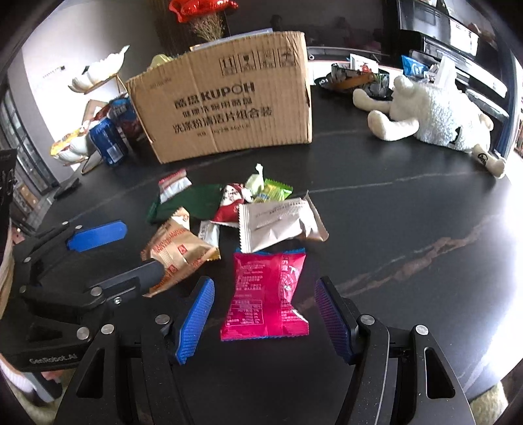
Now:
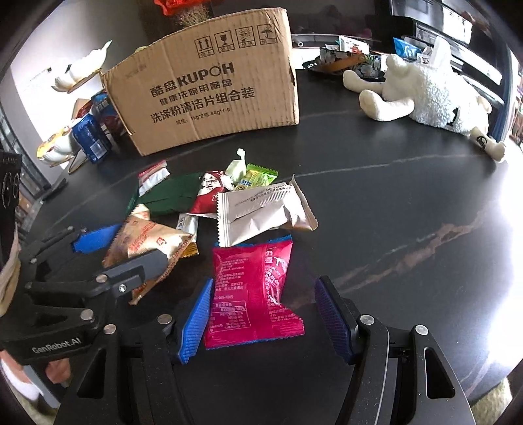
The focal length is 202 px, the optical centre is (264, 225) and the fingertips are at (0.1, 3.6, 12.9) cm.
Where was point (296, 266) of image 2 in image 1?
[308, 275]
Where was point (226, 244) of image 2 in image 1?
[247, 250]
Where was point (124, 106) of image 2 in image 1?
[147, 115]
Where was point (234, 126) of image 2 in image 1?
[252, 141]
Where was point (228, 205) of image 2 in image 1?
[249, 216]
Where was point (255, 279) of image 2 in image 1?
[271, 283]
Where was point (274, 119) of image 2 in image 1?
[289, 137]
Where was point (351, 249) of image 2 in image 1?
[356, 259]
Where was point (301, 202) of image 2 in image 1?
[314, 215]
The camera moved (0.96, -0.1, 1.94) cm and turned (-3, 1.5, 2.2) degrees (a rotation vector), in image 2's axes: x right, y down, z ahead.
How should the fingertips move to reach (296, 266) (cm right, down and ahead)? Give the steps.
Same point in image 1: (308, 275)
Lens distortion: small
Corrected for the turn = (308, 275) rotated by (3, -1.5, -2.2) degrees = (304, 262)
Disparity in x = 304 − 296 = 8 px, too small to triangulate
Depth by eye ≈ 13.7 cm
Right of the camera = (x − centre x) × depth / focal length = (296 − 264) × 13.7 / 202 = 2.2 cm
Down from the camera = (y − centre y) × depth / focal length = (266 − 225) × 13.7 / 202 = 2.8 cm
From the fingertips = (right, down, depth) − fingertips = (2.2, 2.8, 13.7) − (0.1, 3.6, 12.9) = (2.1, -0.8, 0.8) cm
Between the fingers? maybe
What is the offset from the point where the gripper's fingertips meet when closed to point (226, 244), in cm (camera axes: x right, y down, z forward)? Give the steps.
Same point in image 1: (247, 250)
Lens distortion: small
Corrected for the turn = (247, 250) rotated by (3, -1.5, -2.2) degrees = (243, 240)
Disparity in x = 243 − 226 = 17 px
Pixels from centre = 243 − 264 = -21 px
Depth = (focal length × move right − pixels from centre × move ahead) / disparity = (202 × 0.96 − (-21) × 1.94) / 17 = (193.92 − (-40.74)) / 17 = 234.66 / 17 = 13.8 cm
Right of the camera = (x − centre x) × depth / focal length = (226 − 264) × 13.8 / 202 = -2.6 cm
Down from the camera = (y − centre y) × depth / focal length = (244 − 225) × 13.8 / 202 = 1.3 cm
From the fingertips = (right, down, depth) − fingertips = (-2.6, 1.3, 13.8) − (0.1, 3.6, 12.9) = (-2.7, -2.3, 0.9) cm
Between the fingers? no
